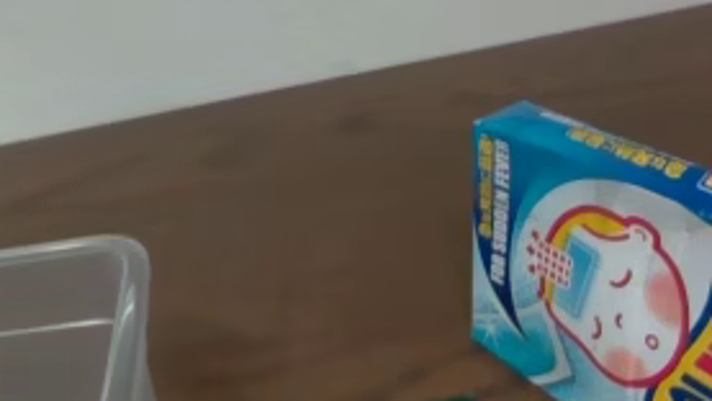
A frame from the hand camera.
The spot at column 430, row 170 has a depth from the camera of 498 mm.
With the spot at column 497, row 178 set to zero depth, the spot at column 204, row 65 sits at 249 mm.
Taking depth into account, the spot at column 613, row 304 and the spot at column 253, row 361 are 152 mm apart.
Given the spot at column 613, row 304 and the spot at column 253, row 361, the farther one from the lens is the spot at column 253, row 361.
